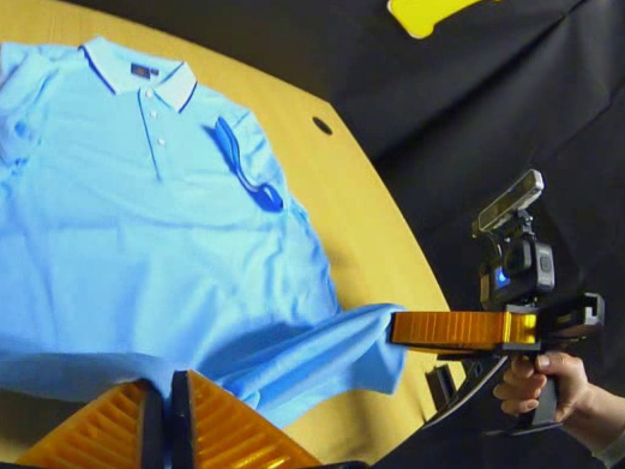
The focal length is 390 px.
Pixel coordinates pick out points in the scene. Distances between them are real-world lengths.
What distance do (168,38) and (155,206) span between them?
1.395ft

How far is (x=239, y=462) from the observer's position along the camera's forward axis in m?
0.084

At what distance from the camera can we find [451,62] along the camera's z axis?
0.834 meters

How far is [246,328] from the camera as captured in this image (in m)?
0.309

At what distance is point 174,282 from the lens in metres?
0.282

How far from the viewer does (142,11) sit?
0.463m

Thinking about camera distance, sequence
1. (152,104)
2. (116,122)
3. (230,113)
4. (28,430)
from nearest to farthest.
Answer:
(28,430) < (116,122) < (152,104) < (230,113)

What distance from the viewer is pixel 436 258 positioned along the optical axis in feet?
3.101

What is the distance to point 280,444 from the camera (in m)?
0.095

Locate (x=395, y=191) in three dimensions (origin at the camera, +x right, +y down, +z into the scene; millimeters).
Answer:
(216, -117, 963)

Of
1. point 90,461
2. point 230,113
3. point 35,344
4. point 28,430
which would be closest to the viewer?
point 90,461

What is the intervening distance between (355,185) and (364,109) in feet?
1.149

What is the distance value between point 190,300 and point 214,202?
0.135 metres

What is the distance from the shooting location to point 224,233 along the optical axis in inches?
14.09

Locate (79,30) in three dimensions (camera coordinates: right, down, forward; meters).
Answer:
(-0.297, -0.327, 0.387)

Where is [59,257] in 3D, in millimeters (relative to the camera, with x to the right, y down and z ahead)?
(-168, 21, 217)

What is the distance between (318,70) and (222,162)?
1.538 feet

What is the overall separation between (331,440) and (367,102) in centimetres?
86.3

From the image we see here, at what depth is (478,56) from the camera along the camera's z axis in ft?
2.723

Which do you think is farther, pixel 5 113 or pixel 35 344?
pixel 5 113

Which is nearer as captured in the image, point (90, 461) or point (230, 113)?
point (90, 461)

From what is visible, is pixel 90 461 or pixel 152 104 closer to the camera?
pixel 90 461

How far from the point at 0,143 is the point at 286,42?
1.926 feet
